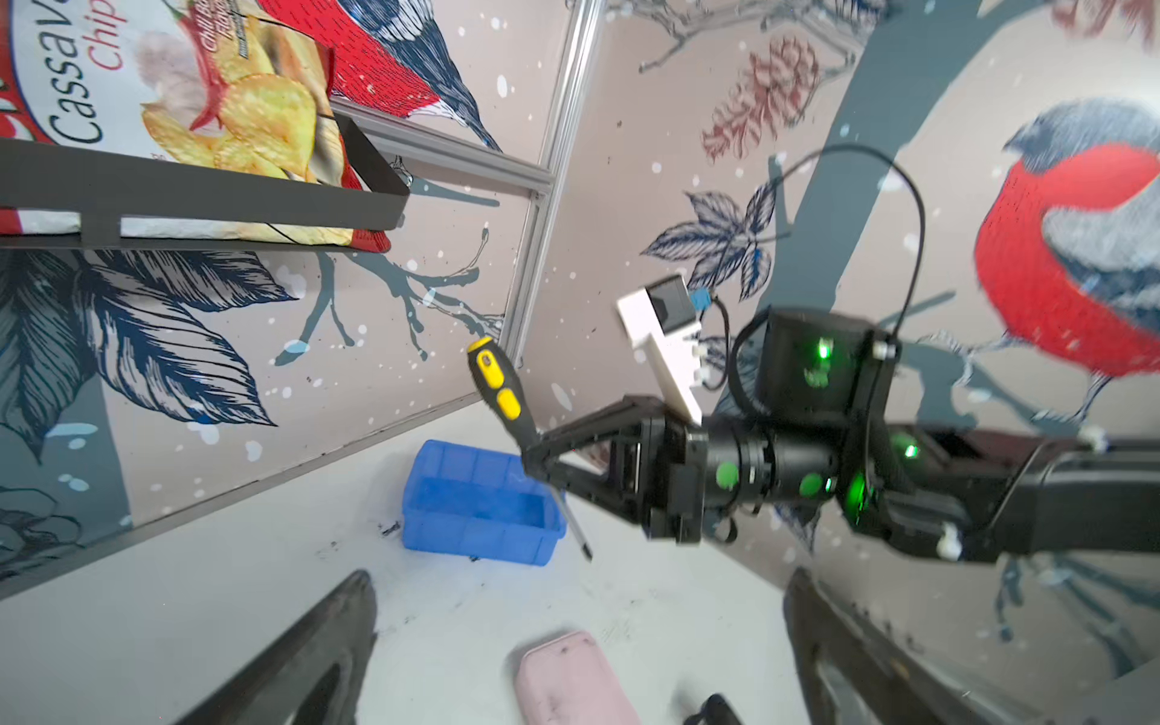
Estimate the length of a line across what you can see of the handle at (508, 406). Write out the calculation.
True span ≈ 7.1 cm
Edges: (476, 341), (529, 447)
Span in the image = √((529 - 476)² + (447 - 341)²) = 119 px
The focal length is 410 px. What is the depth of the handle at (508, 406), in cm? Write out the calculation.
Depth = focal length × true span / span in the image = 410 × 7.1 / 119 = 24.5 cm
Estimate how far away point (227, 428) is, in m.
0.484
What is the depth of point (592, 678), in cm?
39.5
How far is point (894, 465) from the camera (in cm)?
24.3
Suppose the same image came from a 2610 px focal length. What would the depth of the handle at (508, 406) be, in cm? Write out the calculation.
Depth = focal length × true span / span in the image = 2610 × 7.1 / 119 = 155.7 cm
